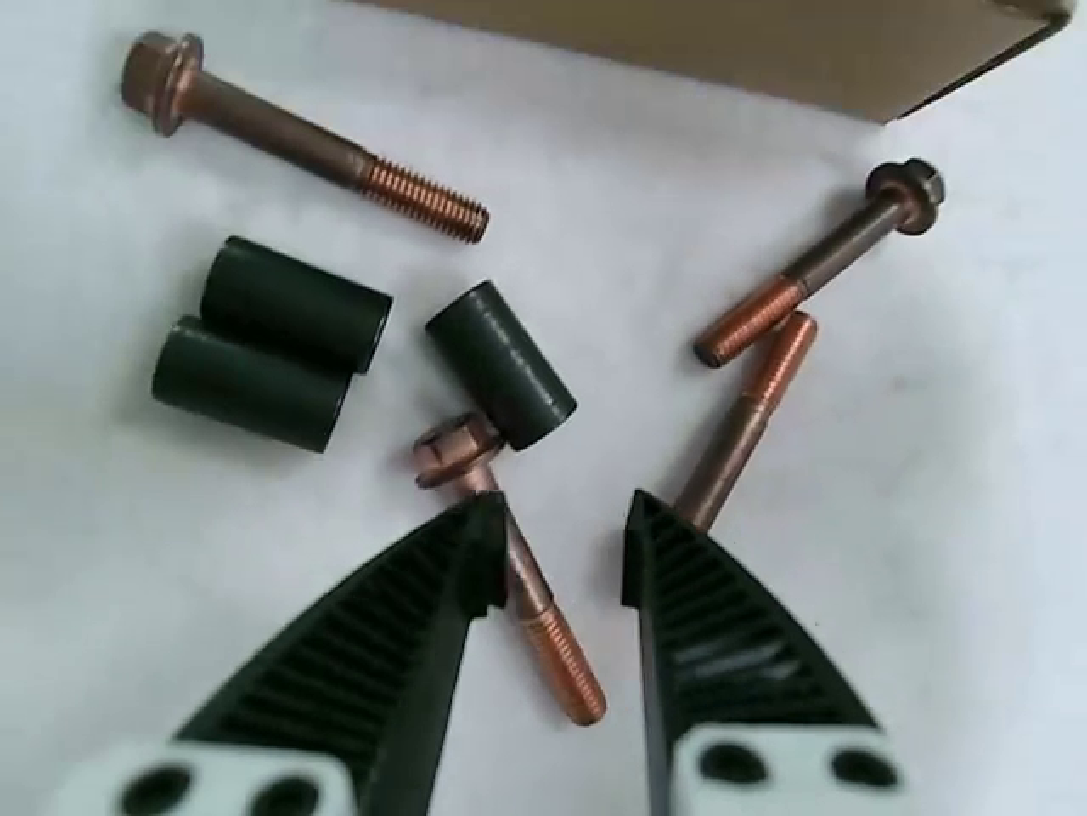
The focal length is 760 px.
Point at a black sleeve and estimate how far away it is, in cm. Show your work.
Pixel: (500, 362)
Opposite edges: (454, 300), (547, 432)
Size in the image = √((547 - 454)² + (432 - 300)²) = 161 px
Actual size ≈ 3.4 cm
Depth = focal length × actual size / size in the image = 760 × 3.4 / 161 = 16.0 cm
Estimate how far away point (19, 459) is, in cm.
15.2
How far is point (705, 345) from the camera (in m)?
0.185
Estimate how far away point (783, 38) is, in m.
0.169
